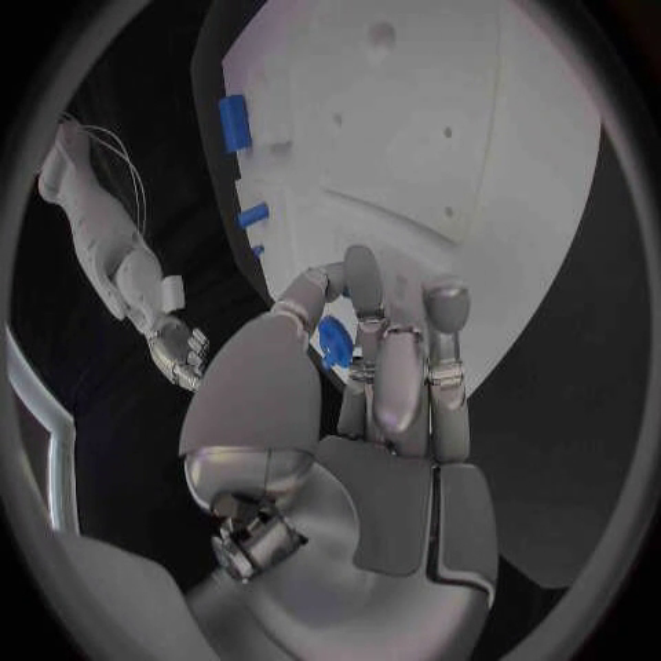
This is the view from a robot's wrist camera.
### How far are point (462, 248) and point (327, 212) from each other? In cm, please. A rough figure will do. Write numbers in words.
ten centimetres

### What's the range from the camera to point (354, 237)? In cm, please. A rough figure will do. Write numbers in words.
thirteen centimetres

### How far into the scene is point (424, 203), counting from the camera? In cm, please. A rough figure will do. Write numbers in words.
eight centimetres

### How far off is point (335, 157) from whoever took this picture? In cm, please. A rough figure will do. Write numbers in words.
eleven centimetres

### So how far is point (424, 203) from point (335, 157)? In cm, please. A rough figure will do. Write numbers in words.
seven centimetres

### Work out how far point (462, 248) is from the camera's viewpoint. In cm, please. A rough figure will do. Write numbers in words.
eight centimetres

